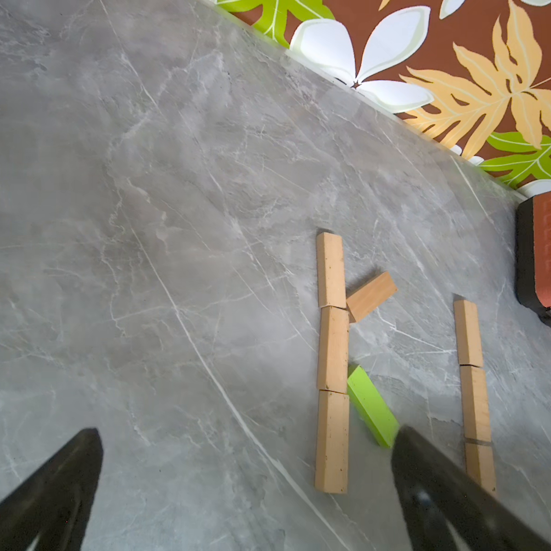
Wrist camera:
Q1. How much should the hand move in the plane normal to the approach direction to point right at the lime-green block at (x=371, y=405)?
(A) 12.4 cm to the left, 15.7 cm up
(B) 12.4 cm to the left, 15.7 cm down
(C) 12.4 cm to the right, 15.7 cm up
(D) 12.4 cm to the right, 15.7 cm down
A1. (D) 12.4 cm to the right, 15.7 cm down

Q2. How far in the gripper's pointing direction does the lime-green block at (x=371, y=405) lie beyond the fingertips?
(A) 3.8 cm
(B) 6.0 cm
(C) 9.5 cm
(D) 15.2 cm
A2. (D) 15.2 cm

